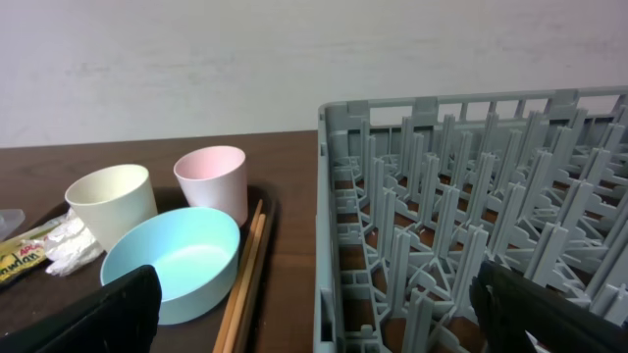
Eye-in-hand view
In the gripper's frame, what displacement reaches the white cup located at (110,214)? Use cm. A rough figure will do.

left: 19, then down: 9, then forward: 18

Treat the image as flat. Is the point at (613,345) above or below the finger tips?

below

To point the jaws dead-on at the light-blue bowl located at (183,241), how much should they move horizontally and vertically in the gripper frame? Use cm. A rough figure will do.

left: 14, then down: 13

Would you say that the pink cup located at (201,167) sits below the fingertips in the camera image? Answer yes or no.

no

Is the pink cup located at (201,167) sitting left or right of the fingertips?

left

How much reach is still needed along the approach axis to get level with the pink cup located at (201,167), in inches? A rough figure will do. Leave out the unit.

11

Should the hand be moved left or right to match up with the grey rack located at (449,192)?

right

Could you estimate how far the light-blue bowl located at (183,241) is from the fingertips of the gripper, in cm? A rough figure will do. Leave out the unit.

28

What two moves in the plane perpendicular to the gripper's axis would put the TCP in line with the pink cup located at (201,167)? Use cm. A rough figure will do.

left: 13, then down: 7

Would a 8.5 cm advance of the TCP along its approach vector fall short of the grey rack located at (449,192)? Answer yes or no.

yes

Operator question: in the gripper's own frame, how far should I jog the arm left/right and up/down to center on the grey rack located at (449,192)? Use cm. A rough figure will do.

right: 12, then down: 5

